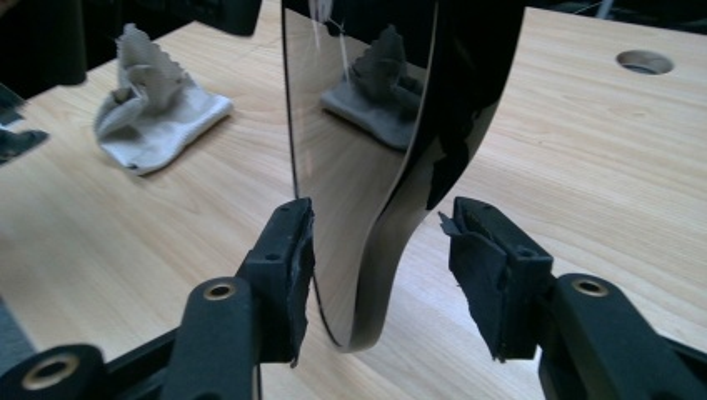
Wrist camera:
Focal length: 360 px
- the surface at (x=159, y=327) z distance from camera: 21.8 centimetres
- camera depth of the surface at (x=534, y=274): 7.2 centimetres
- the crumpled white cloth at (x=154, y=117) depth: 34.3 centimetres
